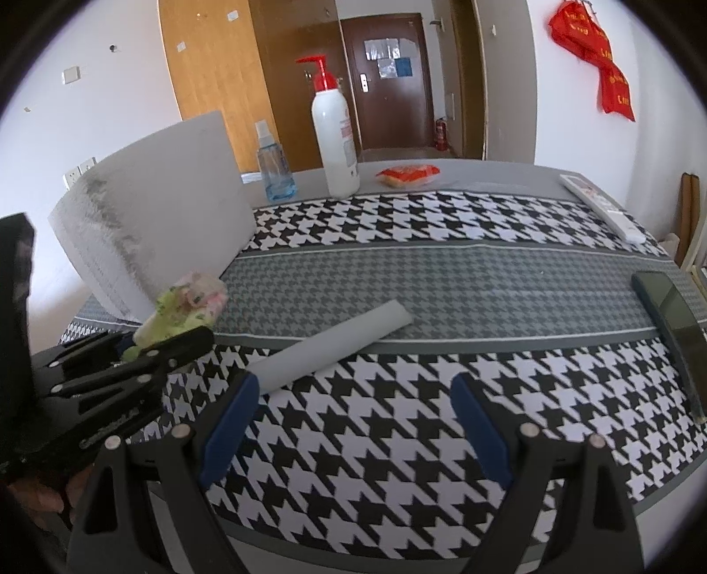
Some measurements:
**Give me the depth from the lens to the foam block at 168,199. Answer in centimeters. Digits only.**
17.4

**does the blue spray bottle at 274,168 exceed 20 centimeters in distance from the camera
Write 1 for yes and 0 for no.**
1

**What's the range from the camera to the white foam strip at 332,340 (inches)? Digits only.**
6.4

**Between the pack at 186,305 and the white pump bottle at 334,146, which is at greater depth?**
white pump bottle

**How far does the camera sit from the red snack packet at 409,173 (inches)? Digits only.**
12.6

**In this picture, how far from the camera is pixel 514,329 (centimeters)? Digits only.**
15.6

